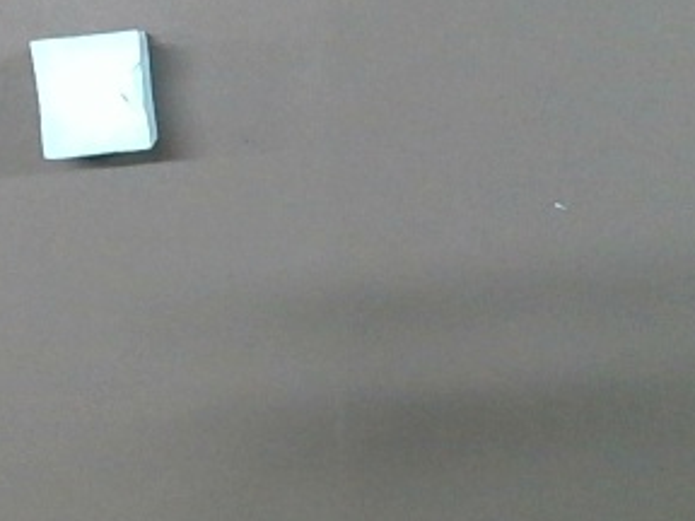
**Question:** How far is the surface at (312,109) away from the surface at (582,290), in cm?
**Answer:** They're about 20.3cm apart.

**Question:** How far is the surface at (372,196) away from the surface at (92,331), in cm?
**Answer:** They're about 19.2cm apart.

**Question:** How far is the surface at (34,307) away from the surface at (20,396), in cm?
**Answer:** They're about 6.0cm apart.

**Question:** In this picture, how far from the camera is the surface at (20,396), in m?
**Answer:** 0.572m or so.

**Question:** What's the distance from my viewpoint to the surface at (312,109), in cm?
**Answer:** About 56.1cm from the camera.

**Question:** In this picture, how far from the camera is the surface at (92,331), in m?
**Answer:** About 0.570m from the camera.

